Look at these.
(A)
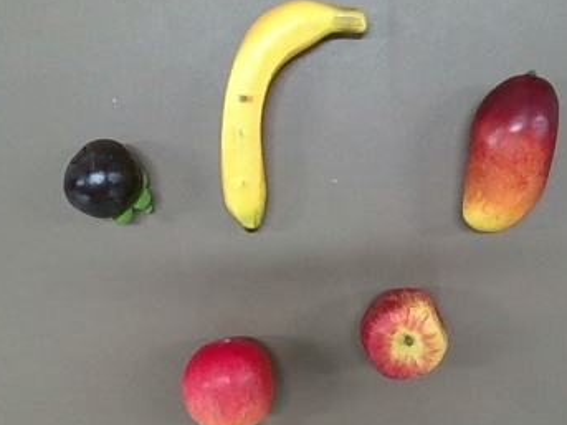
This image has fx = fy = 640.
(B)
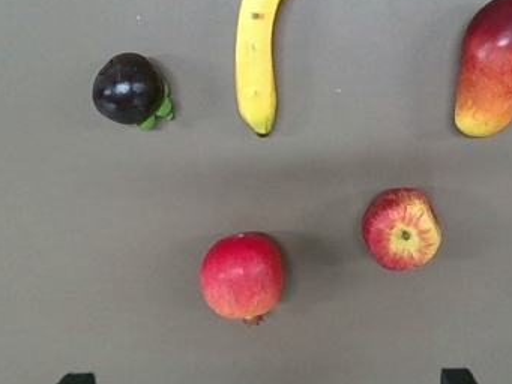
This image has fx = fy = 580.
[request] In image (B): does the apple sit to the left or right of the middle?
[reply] right
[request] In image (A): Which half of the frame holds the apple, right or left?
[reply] right
